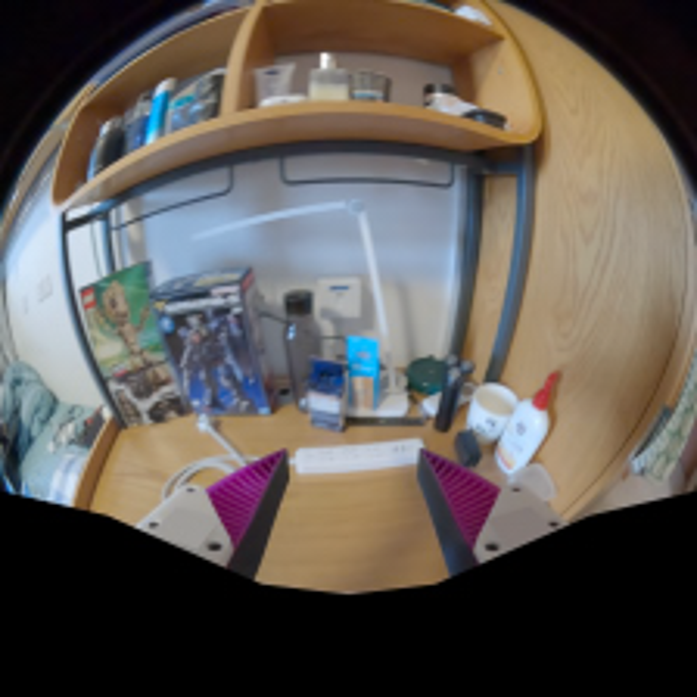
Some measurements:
Point (434, 138) is how far from the camera?
(A) 313 mm
(B) 652 mm
A

What's the distance from my viewpoint to point (387, 343)?
(A) 517 mm
(B) 819 mm
A

Checking: how far is point (546, 356) from my camera right now?
(A) 370 mm
(B) 202 mm
A

Camera-to-point (552, 197) range?
(A) 189 mm
(B) 278 mm
B

Who's farther from the camera here, point (169, 505) or point (300, 182)?
(A) point (300, 182)
(B) point (169, 505)
A

Depth estimate for point (502, 231), please.
(A) 1562 mm
(B) 442 mm
(C) 2935 mm
(D) 831 mm
B

